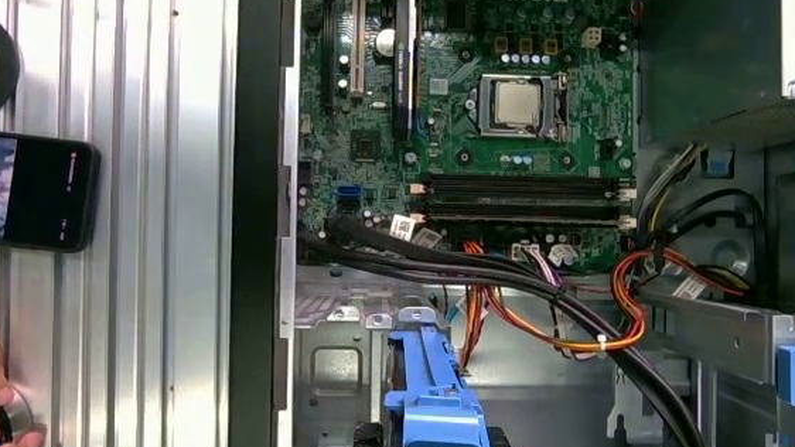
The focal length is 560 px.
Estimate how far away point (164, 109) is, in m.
0.413
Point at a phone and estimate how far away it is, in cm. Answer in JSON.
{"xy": [20, 190], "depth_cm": 39.5}
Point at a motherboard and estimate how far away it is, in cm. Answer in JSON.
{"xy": [470, 64], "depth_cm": 40.6}
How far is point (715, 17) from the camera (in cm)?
32.5
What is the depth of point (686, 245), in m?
0.420
